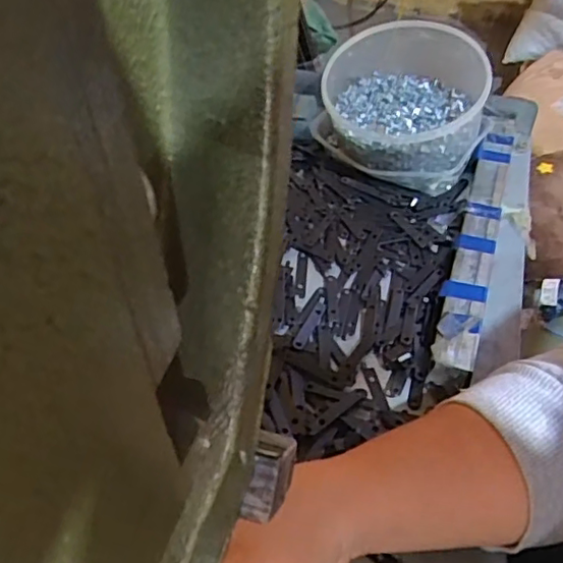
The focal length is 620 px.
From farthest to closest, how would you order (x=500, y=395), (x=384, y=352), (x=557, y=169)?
(x=557, y=169) > (x=384, y=352) > (x=500, y=395)

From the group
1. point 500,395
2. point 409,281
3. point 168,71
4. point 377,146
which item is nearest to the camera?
point 168,71

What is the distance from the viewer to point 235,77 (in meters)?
0.141

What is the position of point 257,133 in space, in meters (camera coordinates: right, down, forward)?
(-0.006, -0.034, 0.144)

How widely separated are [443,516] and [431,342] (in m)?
0.154

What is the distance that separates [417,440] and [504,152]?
37.0 centimetres

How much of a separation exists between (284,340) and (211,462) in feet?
0.947

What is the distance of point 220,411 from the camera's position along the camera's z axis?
16.0 centimetres

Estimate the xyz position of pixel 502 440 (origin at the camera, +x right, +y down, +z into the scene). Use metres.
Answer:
(0.113, 0.081, 0.313)

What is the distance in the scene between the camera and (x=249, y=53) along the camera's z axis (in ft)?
0.448

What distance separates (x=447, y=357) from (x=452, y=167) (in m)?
0.222

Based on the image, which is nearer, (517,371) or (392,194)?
(517,371)

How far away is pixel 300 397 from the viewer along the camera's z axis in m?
0.423

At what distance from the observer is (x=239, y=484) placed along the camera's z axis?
0.177 metres

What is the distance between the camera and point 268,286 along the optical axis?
0.515 feet

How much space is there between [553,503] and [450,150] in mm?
335

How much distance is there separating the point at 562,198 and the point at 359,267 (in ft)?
2.132

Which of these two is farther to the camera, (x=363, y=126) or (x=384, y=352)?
(x=363, y=126)

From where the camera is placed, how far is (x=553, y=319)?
989 millimetres

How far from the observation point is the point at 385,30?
617 mm

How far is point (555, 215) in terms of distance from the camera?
98.2 centimetres

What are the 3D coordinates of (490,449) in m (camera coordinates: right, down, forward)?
(0.105, 0.084, 0.308)

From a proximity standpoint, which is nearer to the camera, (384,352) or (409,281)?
(384,352)
